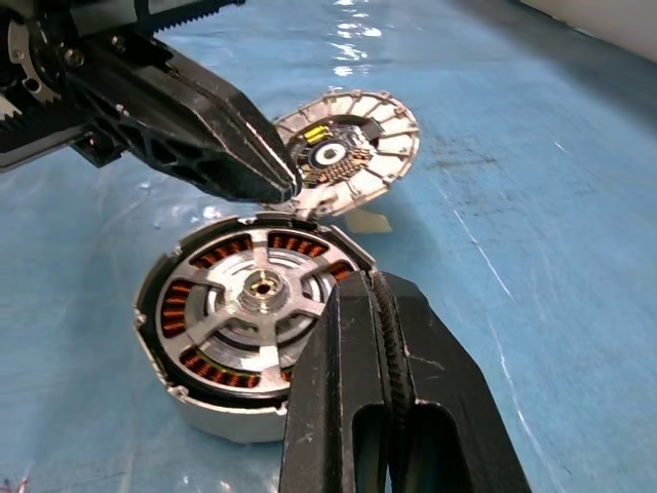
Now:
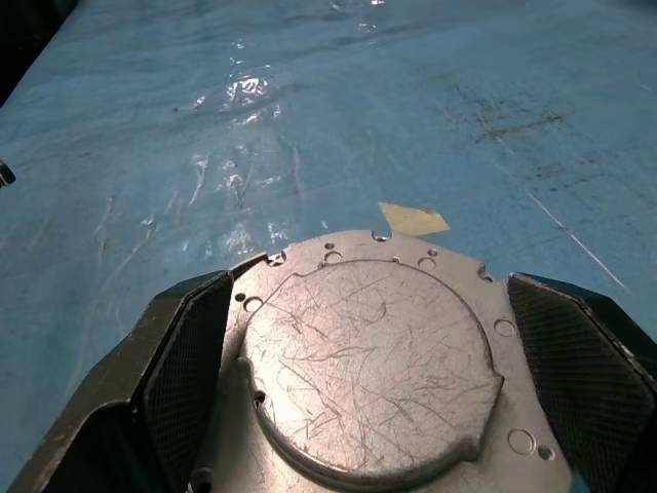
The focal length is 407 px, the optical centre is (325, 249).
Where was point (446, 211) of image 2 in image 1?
[392, 217]
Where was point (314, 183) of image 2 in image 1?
hidden
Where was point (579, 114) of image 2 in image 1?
[510, 161]
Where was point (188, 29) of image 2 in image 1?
[196, 21]
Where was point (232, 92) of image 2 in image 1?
hidden
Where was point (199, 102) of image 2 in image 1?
hidden
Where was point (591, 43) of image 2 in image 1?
[535, 106]
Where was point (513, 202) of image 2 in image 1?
[444, 219]
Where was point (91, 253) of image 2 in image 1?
[93, 203]
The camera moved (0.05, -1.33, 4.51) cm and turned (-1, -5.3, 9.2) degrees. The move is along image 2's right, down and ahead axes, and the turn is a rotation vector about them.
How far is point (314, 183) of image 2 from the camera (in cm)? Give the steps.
In image 1: hidden, so can't triangulate
Depth ≈ 22.1 cm
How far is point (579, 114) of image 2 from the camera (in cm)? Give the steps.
In image 1: (510, 161)
Lens distortion: small
With the camera's turn undone = (510, 161) rotated by (1, 5.3, -9.2) degrees = (540, 116)
Disparity in x = 540 - 579 = -39 px
Pixels from centre = 540 - 325 = 215 px
Depth = (focal length * move right - pixels from centre * move ahead) / disparity = (407 * 0.05 - 215 * 4.51) / (-39) = (20.35 - 969.65) / (-39) = -949.3 / (-39) = 24.3 cm
